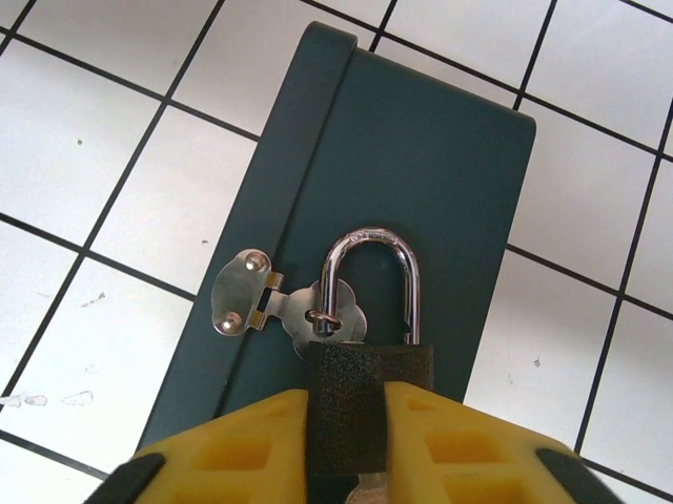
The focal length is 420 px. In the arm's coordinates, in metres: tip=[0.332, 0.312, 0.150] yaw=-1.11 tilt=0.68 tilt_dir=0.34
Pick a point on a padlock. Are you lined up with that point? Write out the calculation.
Padlock: pixel (368, 394)
Where the gripper would land, going straight down: (345, 409)
Error right in the picture ≈ 0.005 m
Error up in the picture ≈ 0.004 m
Picture right, in the arm's axes = (cos(yaw), sin(yaw)) = (cos(-1.11), sin(-1.11)) = (0.445, -0.896)
Picture up, in the arm's axes = (-sin(yaw), cos(yaw)) = (0.896, 0.445)
Move = error right · picture right + error up · picture up = 0.005 · (0.445, -0.896) + 0.004 · (0.896, 0.445) = (0.006, -0.003) m
Target = tip + move = (0.332, 0.312) + (0.006, -0.003) = (0.338, 0.309) m
Length of the move = √(0.006² + (-0.003)²) = 0.007 m
Lined up (within 0.02 m)? 0.007 < 0.02, so yes
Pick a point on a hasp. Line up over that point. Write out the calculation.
Hasp: pixel (277, 305)
Where the gripper would land, going straight down: (345, 409)
Error right in the picture ≈ -0.016 m
Error up in the picture ≈ 0.025 m
Picture right, in the arm's axes = (cos(yaw), sin(yaw)) = (cos(-1.11), sin(-1.11)) = (0.445, -0.896)
Picture up, in the arm's axes = (-sin(yaw), cos(yaw)) = (0.896, 0.445)
Move = error right · picture right + error up · picture up = -0.016 · (0.445, -0.896) + 0.025 · (0.896, 0.445) = (0.015, 0.025) m
Target = tip + move = (0.332, 0.312) + (0.015, 0.025) = (0.347, 0.337) m
Length of the move = √(0.015² + 0.025²) = 0.029 m
Lined up before moving (within 0.02 m)? 0.029 ≥ 0.02, so no
